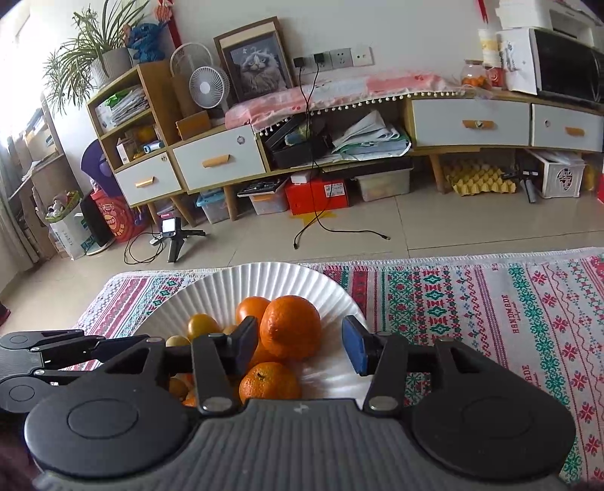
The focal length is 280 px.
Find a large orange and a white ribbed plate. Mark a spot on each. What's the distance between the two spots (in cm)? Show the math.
Large orange: at (290, 326), depth ≈ 16.4 cm
White ribbed plate: at (328, 374), depth ≈ 16.3 cm
Gap across the image ≈ 3.9 cm
Depth gap = 16.4 - 16.3 = 0.1 cm
Total distance = √(gap across the image² + depth gap²) = √(3.9² + 0.1²) = 3.9 cm
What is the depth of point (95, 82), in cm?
91.6
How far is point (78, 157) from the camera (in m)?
1.369
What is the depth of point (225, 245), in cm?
105.8
